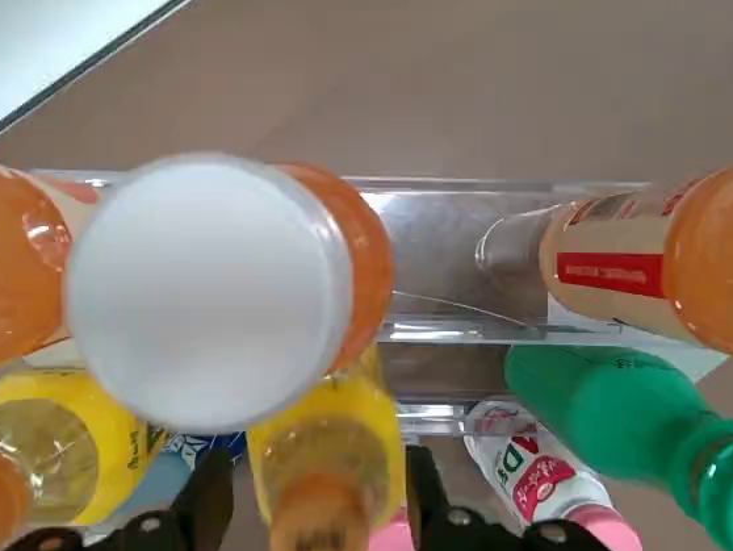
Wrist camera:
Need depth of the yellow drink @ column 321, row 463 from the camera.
14.2 cm

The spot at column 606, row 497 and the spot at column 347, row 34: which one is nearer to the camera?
The spot at column 606, row 497

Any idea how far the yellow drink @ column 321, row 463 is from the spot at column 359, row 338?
4.0 cm

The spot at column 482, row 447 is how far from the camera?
39.8 cm

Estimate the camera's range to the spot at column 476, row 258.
26.8 cm

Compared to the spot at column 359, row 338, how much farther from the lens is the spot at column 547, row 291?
13.0 cm

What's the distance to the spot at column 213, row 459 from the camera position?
13.6 cm

